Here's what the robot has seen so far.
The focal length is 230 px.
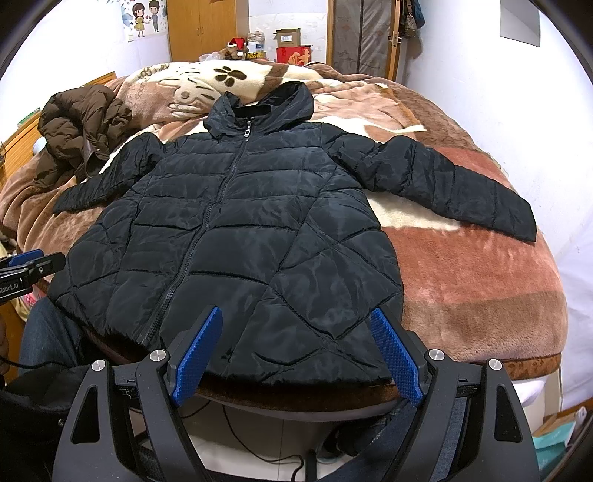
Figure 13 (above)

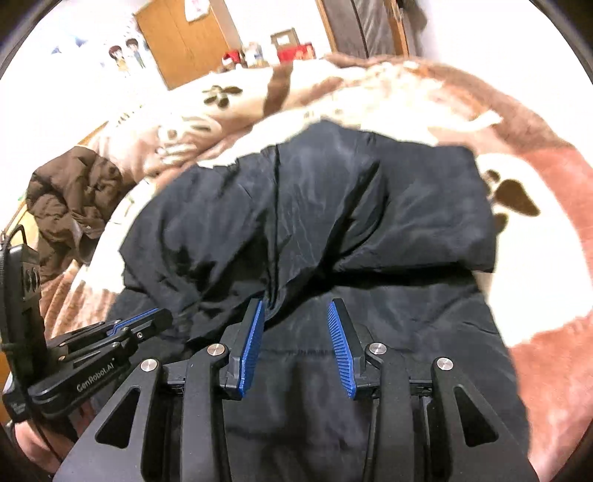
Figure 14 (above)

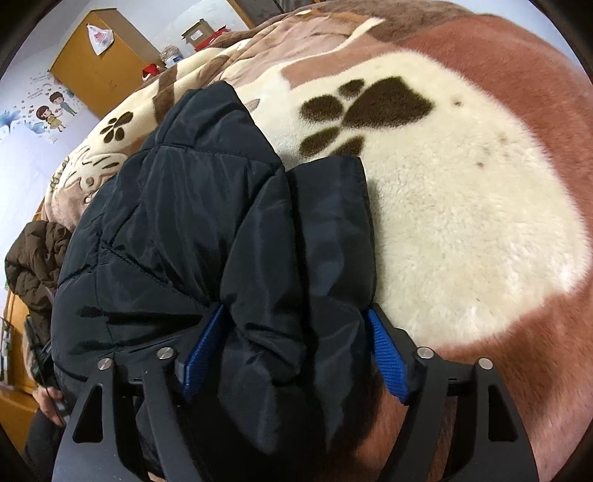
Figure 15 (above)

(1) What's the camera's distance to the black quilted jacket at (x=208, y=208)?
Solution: It's about 0.107 m away.
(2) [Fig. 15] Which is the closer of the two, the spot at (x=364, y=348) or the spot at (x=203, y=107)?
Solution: The nearer one is the spot at (x=364, y=348).
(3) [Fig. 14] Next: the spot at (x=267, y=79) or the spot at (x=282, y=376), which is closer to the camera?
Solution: the spot at (x=282, y=376)
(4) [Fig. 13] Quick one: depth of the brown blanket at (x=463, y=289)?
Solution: Roughly 0.248 m.
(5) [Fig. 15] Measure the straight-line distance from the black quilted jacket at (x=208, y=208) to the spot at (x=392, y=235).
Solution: They're about 0.096 m apart.
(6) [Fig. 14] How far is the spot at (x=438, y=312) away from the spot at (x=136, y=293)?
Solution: Best guess: 0.357 m.
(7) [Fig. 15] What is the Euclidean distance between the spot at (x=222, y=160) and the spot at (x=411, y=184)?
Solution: ~0.103 m
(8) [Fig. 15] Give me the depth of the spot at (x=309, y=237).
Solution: I'd say 0.104 m.
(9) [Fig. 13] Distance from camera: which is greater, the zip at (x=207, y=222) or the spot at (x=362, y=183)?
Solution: I'd go with the spot at (x=362, y=183).
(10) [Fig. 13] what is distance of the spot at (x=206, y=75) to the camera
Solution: Close to 0.626 m.
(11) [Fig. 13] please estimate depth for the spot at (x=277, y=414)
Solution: Somewhere near 0.211 m.
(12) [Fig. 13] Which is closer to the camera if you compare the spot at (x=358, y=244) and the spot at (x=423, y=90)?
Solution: The spot at (x=358, y=244) is the nearer one.
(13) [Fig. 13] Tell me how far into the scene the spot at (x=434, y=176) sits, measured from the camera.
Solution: The camera is 0.344 m from the spot at (x=434, y=176).
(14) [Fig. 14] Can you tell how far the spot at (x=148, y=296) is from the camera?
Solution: 0.254 m from the camera.
